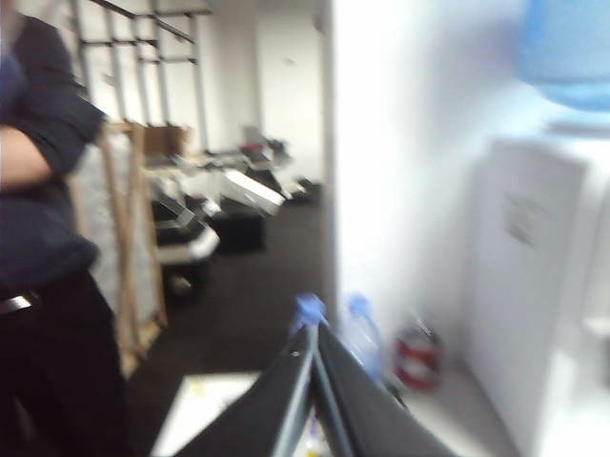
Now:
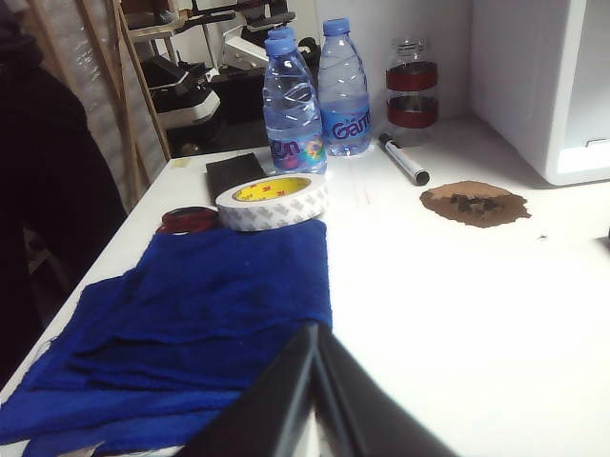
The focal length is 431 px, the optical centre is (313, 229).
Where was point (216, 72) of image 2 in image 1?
[218, 209]
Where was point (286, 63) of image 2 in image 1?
hidden
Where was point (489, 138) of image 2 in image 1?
[485, 408]
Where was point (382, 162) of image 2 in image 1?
hidden
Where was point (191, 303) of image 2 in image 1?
out of view
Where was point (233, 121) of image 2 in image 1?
[226, 256]
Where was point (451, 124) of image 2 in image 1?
[450, 380]
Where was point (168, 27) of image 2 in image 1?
[178, 169]
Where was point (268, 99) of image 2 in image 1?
hidden
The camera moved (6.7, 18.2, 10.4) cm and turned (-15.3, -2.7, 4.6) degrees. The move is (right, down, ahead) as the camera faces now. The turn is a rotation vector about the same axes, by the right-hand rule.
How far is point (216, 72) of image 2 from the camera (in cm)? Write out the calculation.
Match in image 1: (218, 209)
Lens distortion: small
Without the rotation = (218, 209) rotated by (15.3, 2.7, -4.6) degrees = (229, 98)
Disparity in y = 98 - 72 = 26 px
Pixels from centre = 98 - 229 = -131 px
Depth = (focal length * move down - pixels from centre * move ahead) / disparity = (431 * 18.2 - (-131) * 10.4) / 26 = (7844.2 - (-1362.4)) / 26 = 9206.6 / 26 = 354.1 cm
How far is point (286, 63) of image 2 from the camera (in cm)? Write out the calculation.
Match in image 1: hidden, so can't triangulate
Depth: about 47.7 cm
